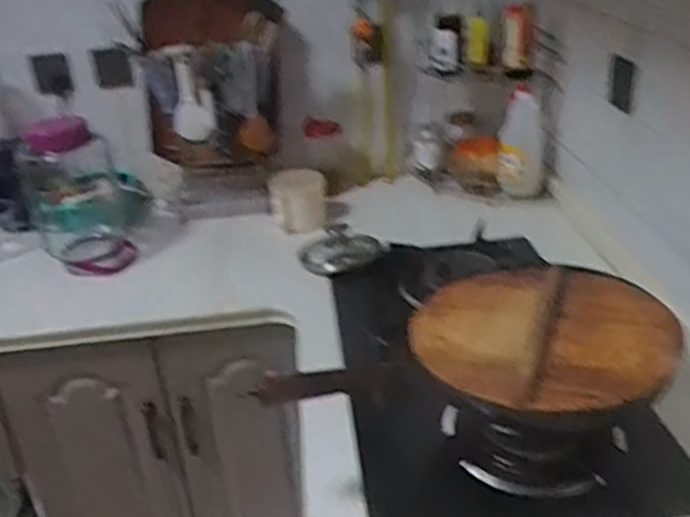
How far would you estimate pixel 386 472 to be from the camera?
950 millimetres

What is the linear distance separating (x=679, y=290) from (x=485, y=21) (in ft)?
2.324

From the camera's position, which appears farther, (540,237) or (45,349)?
(540,237)

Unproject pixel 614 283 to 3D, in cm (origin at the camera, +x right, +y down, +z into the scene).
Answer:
(34.9, 3.3, 93.5)

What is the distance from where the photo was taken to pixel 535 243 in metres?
1.403

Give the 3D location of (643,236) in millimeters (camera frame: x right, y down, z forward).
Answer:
(503, -36, 1215)

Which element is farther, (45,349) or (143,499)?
(143,499)

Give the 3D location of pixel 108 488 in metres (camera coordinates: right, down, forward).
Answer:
(-0.501, 0.486, 1.526)

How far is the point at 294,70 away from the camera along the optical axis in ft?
5.147

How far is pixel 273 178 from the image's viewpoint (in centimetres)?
152.1

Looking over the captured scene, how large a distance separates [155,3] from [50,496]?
104.3 cm

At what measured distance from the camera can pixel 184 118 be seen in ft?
4.769

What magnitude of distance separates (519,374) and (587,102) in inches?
36.61

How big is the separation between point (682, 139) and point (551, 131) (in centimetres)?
44.0

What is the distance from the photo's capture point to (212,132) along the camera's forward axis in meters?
1.535

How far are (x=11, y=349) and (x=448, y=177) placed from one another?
96.3 centimetres

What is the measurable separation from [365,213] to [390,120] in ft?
0.743

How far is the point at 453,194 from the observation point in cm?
159.9

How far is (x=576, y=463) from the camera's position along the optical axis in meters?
0.864

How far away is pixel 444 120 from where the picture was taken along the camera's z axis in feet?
5.371

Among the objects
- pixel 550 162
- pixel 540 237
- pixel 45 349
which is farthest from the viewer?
pixel 550 162

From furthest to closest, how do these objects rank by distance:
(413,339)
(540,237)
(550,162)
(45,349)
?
(550,162) > (540,237) > (45,349) > (413,339)

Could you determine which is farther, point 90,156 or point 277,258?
point 277,258
